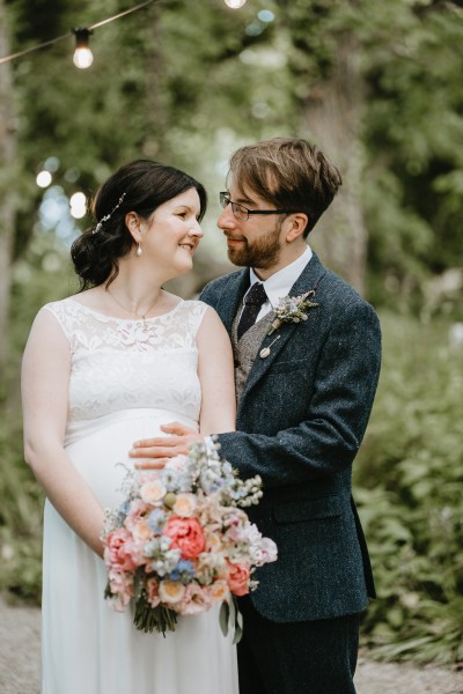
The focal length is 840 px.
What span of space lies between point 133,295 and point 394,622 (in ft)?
9.18

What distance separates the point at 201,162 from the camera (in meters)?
13.3

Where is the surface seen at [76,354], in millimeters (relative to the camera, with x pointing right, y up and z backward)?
(-510, -25, -2779)

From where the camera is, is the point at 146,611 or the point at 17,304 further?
the point at 17,304

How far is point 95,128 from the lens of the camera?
11.7 metres

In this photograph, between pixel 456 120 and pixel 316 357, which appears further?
pixel 456 120

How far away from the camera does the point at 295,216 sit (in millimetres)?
2996

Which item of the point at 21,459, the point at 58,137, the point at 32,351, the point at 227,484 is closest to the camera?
the point at 227,484

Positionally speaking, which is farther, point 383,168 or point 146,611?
point 383,168

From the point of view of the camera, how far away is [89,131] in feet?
38.7

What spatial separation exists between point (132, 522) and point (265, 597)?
722 millimetres

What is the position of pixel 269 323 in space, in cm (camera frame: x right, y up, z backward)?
(13, 8, -296)

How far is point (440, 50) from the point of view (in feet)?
31.9

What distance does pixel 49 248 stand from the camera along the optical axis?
13.5 meters

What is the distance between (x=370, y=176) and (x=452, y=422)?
344 inches

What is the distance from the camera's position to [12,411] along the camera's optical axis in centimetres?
888

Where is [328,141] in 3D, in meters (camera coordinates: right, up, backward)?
(0.87, 1.86, -7.61)

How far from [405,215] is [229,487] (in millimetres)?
12759

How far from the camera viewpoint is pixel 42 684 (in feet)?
9.25

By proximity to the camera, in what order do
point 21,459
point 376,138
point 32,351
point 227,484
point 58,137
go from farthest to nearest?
point 376,138
point 58,137
point 21,459
point 32,351
point 227,484

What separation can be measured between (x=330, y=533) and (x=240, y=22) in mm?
8747

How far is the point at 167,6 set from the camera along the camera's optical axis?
31.6 feet

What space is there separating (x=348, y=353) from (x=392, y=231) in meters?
11.4
